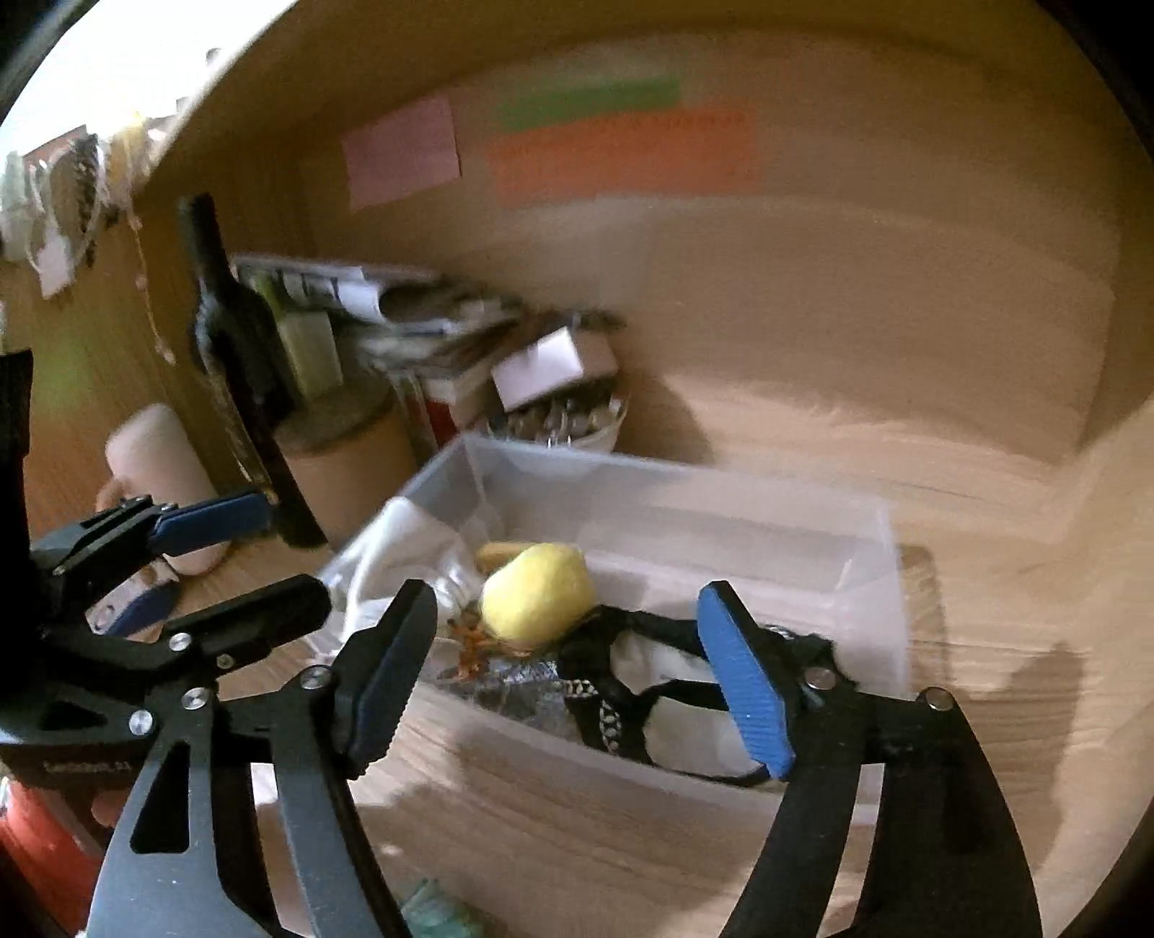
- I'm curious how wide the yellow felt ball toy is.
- 0.052 m
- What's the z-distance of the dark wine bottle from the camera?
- 0.233 m
